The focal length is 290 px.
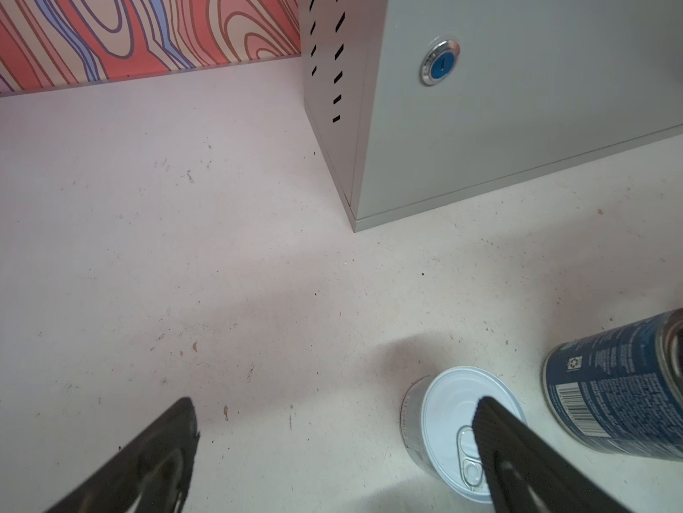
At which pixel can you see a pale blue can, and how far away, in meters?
(446, 413), 0.202 meters

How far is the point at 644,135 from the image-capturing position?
39.6cm

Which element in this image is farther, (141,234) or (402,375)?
(141,234)

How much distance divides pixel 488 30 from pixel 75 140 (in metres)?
0.49

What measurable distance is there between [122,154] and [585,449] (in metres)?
0.58

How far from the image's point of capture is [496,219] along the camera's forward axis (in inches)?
13.71

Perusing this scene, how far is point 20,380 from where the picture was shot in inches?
9.87

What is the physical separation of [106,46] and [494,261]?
614mm

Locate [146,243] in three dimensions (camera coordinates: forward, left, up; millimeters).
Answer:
(313, 217, 14)

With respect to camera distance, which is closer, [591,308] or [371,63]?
[371,63]

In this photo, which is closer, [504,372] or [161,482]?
[161,482]

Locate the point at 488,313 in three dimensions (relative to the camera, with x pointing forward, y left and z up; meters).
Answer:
(0.298, -0.150, -0.055)

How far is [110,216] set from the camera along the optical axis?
32.5cm

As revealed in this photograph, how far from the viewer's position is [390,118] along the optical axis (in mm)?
209

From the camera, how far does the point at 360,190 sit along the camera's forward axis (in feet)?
0.89

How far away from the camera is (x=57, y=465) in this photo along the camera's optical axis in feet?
0.74

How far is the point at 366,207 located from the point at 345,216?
0.05 m

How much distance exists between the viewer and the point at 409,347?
279 millimetres
